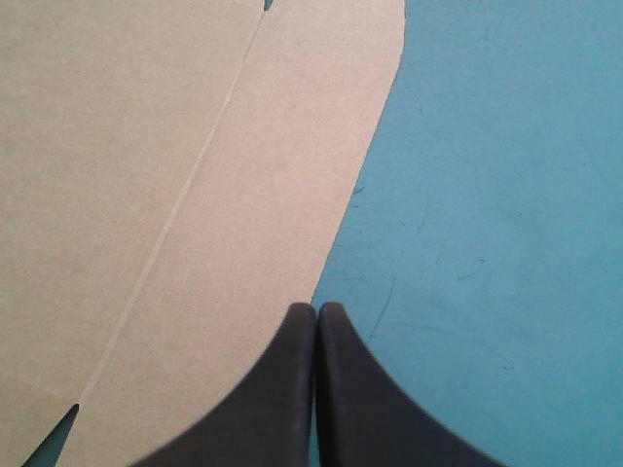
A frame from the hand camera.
What distance is the surface at (362, 326) from the camera at? A rough figure will do. 0.29 metres
How far from the camera would you say the surface at (616, 134) is? A rough figure will do. 0.33 metres
Quick check: how far is the surface at (145, 207) from the surface at (568, 61)? A rough figure will do. 0.30 metres
Judging from the image, how far is the surface at (518, 381) from the surface at (362, 326)? A rough figure will do. 0.10 metres
From the surface at (38, 46), how far is the surface at (616, 134)? A rough figure will do. 0.39 metres
